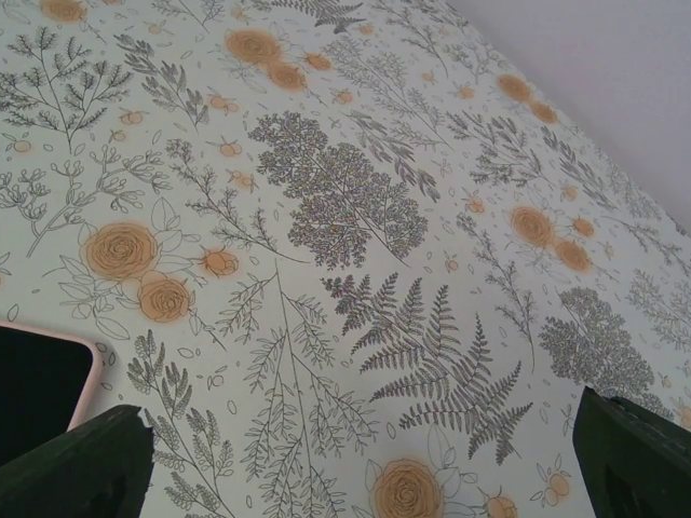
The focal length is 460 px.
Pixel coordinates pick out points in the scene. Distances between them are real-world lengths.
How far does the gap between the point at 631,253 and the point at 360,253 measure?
0.25 m

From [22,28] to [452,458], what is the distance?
414 millimetres

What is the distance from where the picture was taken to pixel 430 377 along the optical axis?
0.940ft

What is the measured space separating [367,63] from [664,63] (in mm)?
263

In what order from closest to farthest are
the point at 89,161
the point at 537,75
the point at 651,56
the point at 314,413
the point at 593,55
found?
the point at 314,413 < the point at 89,161 < the point at 651,56 < the point at 593,55 < the point at 537,75

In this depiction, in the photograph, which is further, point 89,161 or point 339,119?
point 339,119

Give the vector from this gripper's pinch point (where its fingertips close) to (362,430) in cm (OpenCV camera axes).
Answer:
(0.4, 6.2, 16.5)

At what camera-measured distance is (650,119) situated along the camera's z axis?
423 mm

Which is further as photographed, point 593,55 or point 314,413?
point 593,55

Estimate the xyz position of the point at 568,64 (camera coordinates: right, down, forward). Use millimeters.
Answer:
(227, -198, 461)

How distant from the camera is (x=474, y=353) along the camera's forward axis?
30.3 cm

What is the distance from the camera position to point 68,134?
307 mm

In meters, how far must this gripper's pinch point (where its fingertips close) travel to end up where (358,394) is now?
0.18

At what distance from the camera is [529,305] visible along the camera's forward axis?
0.34 m

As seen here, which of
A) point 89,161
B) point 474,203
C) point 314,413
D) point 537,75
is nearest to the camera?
point 314,413

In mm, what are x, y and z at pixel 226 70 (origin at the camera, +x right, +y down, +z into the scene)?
(-95, -150, 374)

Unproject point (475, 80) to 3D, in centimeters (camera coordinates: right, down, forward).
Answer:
(13.2, -18.0, 46.2)

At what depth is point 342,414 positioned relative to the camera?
26.1cm

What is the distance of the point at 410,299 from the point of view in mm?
312

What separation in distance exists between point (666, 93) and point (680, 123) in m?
0.03

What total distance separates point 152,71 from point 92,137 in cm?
7.8

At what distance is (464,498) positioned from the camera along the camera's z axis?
0.26 metres

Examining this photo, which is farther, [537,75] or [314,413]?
[537,75]

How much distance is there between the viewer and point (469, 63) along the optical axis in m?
0.48

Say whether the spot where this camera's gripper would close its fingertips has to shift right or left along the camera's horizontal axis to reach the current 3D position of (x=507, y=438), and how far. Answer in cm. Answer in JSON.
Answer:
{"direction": "right", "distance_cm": 9.4}

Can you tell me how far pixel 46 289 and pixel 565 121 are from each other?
0.47m

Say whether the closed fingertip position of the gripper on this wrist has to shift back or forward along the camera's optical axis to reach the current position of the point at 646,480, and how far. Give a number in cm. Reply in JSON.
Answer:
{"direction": "back", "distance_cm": 2.0}
